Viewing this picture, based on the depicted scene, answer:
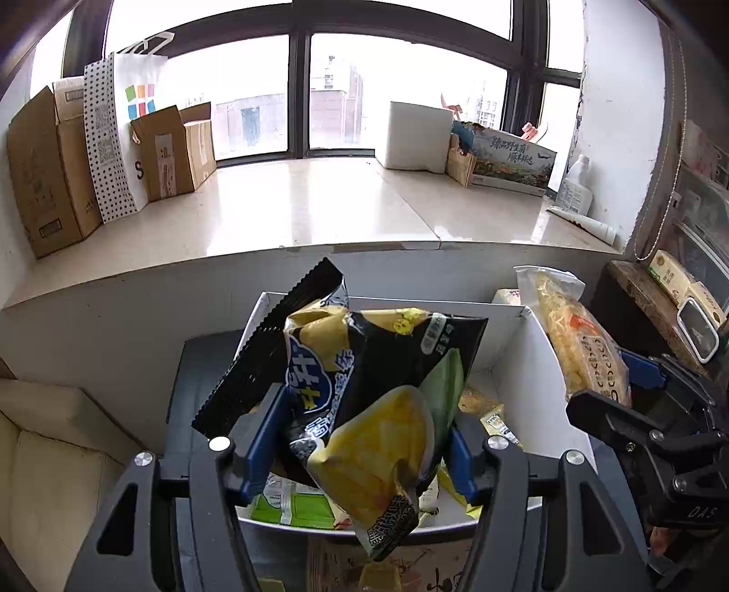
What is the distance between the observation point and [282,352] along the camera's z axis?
0.132 m

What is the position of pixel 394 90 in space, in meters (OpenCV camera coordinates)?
(0.104, -0.678, 0.637)

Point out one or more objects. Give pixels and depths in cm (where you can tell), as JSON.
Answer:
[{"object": "paper bag", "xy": [123, 137]}, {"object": "wide window ledge", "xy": [319, 210]}, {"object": "printed carton", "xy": [510, 160], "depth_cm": 56.2}, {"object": "white block", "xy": [415, 137], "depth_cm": 56.5}, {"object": "white open box", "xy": [515, 360], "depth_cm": 29.0}]

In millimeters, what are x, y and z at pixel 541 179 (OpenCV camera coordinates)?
(521, -391, 611)

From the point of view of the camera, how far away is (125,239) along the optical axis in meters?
0.344

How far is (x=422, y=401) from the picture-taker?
0.083 metres

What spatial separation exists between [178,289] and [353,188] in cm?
35.2

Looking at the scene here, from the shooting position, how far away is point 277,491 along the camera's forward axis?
0.217 metres

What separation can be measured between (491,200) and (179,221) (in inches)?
24.23

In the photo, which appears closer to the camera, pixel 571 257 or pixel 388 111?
pixel 571 257

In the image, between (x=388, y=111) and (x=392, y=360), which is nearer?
(x=392, y=360)

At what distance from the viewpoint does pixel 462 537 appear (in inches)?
7.12

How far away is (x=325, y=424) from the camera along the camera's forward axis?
0.293ft

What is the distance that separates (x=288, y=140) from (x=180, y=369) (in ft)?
2.214

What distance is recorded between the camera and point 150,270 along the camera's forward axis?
28.4 centimetres

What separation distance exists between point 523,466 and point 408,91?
3.079ft

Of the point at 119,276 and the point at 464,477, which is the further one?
the point at 119,276

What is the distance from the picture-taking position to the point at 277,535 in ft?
0.645
